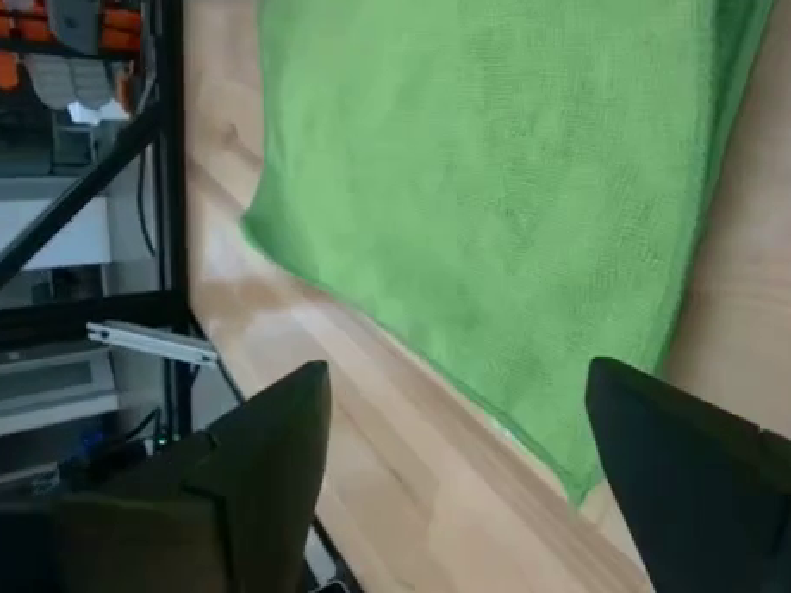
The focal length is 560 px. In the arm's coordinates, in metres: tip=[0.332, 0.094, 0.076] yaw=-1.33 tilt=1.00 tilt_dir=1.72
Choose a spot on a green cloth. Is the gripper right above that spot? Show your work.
Green cloth: pixel (498, 104)
Spot straight below the gripper: (703, 307)
Offset right in the picture ≈ -0.086 m
Offset up in the picture ≈ 0.055 m
Picture right, in the arm's axes = (cos(yaw), sin(yaw)) = (cos(-1.33), sin(-1.33)) = (0.238, -0.971)
Picture up, in the arm's axes = (-sin(yaw), cos(yaw)) = (0.971, 0.238)
Move = offset right · picture right + offset up · picture up = -0.086 · (0.238, -0.971) + 0.055 · (0.971, 0.238) = (0.033, 0.097) m
Goal = tip + move = (0.332, 0.094) + (0.033, 0.097) = (0.365, 0.191) m
Length of the move = √(0.033² + 0.097²) = 0.102 m
Lined up (within 0.02 m)? 0.102 ≥ 0.02, so no
